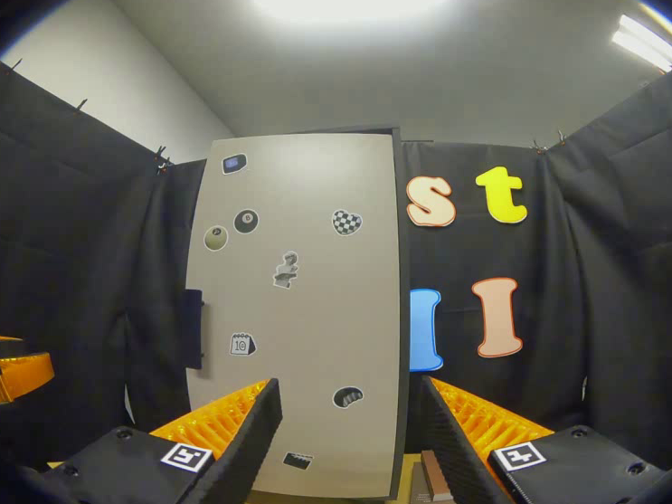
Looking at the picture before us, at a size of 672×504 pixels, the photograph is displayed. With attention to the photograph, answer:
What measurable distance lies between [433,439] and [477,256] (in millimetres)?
843

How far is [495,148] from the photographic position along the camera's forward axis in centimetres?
95.8

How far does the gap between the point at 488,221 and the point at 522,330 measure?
427 millimetres

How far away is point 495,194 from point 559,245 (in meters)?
0.308

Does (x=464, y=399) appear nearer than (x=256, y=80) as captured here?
Yes

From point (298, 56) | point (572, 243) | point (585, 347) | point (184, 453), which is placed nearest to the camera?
point (184, 453)

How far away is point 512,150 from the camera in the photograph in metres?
0.939

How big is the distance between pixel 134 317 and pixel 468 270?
4.252ft

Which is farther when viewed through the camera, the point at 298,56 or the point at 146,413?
the point at 298,56

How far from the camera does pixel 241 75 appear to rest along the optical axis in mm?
2092

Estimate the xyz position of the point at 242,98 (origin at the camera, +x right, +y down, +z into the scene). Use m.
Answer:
(-0.936, -1.729, 2.378)

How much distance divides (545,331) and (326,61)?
2.579 metres

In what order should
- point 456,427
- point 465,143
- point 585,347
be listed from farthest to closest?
1. point 465,143
2. point 585,347
3. point 456,427

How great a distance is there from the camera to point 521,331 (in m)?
0.736

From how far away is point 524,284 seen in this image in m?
0.781

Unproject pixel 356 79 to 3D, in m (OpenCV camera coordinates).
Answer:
(0.162, -1.743, 2.132)

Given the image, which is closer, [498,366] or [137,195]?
[498,366]

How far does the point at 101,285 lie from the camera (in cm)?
90.2

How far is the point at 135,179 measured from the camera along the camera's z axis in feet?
3.844

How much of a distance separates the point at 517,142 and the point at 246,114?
258.7cm

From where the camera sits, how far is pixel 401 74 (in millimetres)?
1996

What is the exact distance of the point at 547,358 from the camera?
2.165 ft

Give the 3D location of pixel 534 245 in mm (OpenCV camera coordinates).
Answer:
(672, -31, 811)
